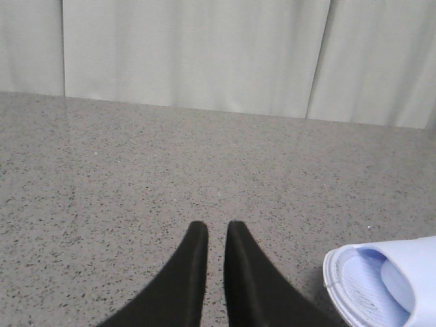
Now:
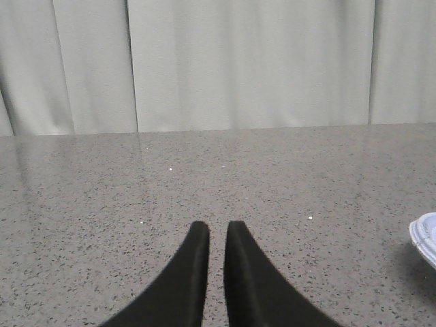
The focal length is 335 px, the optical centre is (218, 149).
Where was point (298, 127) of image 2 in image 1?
[239, 113]
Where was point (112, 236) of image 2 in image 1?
[16, 240]
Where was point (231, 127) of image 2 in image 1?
[170, 104]
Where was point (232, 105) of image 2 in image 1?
[174, 82]
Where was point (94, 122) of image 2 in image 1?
[11, 78]
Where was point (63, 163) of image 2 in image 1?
out of view
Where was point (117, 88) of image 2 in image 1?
[41, 44]
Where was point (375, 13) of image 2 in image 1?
[330, 9]
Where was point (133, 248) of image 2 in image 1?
[39, 259]
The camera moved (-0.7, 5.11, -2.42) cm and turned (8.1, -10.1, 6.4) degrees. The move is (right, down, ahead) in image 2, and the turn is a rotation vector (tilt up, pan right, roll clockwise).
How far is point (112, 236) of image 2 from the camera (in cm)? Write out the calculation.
Match in image 1: (16, 240)
Lens distortion: small
With the camera's turn undone = (16, 240) rotated by (-8.1, 10.1, -6.4) degrees = (95, 302)
Shift in y = 302 - 236 = 66 px
Pixels from centre = 302 - 149 = 153 px
Depth = (focal length * move down - pixels from centre * move ahead) / shift = (335 * 5.11 - 153 * (-2.42)) / 66 = (1711.85 - (-370.26)) / 66 = 2082.11 / 66 = 31.5 cm
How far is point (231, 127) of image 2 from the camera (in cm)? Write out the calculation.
Match in image 1: (170, 104)
Lens distortion: small
With the camera's turn undone = (170, 104) rotated by (-8.1, 10.1, -6.4) degrees = (228, 154)
Shift in y = 154 - 127 = 27 px
Pixels from centre = 154 - 149 = 5 px
Depth = (focal length * move down - pixels from centre * move ahead) / shift = (335 * 5.11 - 5 * (-2.42)) / 27 = (1711.85 - (-12.1)) / 27 = 1723.95 / 27 = 63.9 cm
